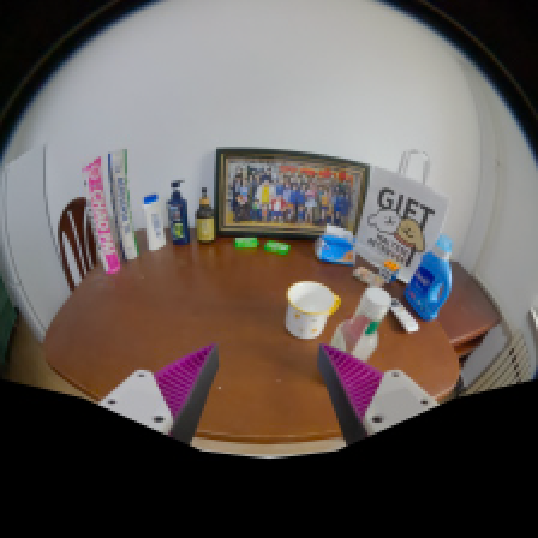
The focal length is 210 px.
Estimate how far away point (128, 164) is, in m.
0.670
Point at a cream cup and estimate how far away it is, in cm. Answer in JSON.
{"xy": [303, 320], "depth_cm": 39.3}
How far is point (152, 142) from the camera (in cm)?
64.4
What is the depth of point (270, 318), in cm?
47.4
